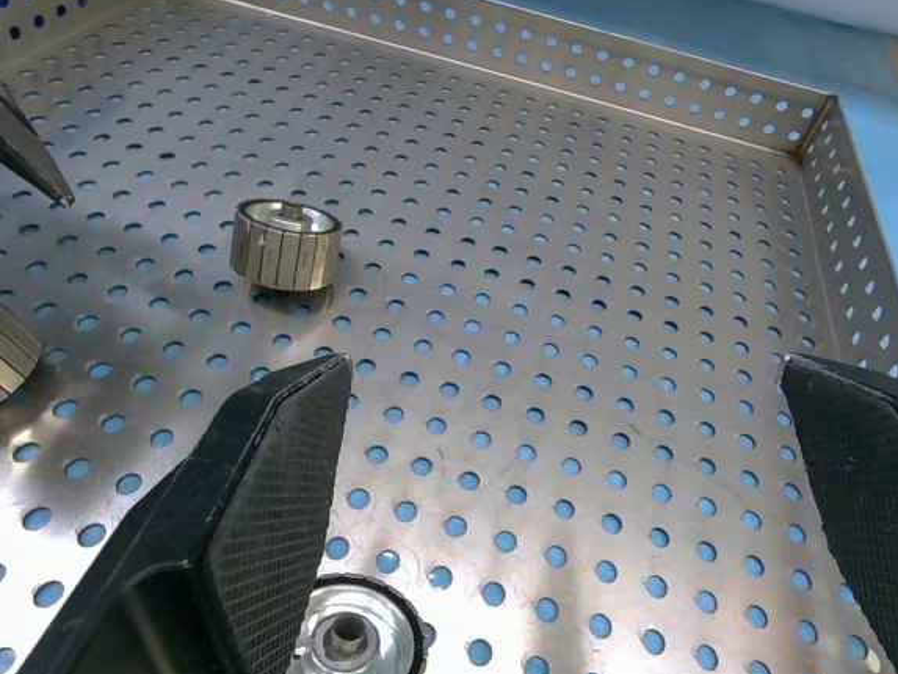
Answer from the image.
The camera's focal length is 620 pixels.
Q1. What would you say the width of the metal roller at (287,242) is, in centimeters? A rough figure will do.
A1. I'd say 4 centimeters.

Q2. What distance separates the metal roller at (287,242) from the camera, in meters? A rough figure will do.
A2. 0.21 meters or so.

